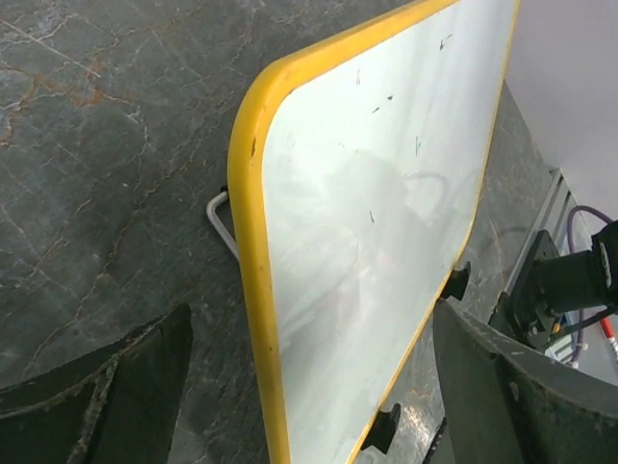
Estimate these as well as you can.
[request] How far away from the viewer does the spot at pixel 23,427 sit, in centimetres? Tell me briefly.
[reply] Looking through the camera, the spot at pixel 23,427 is about 6.6 centimeters away.
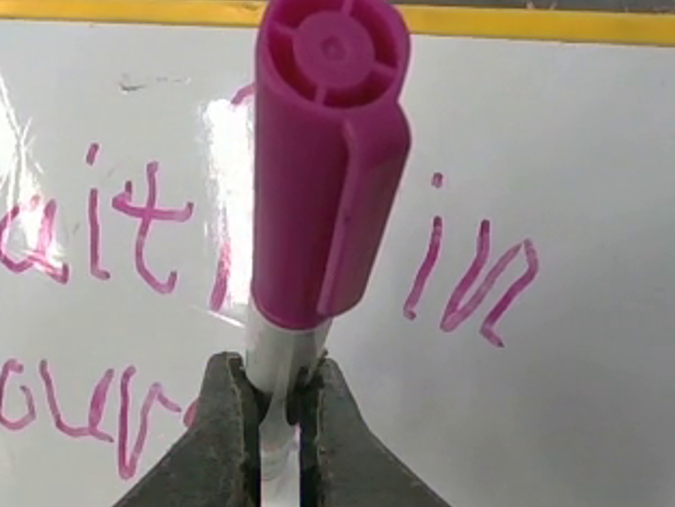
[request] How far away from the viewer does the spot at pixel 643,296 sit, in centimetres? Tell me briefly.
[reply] Looking through the camera, the spot at pixel 643,296 is about 17.0 centimeters away.
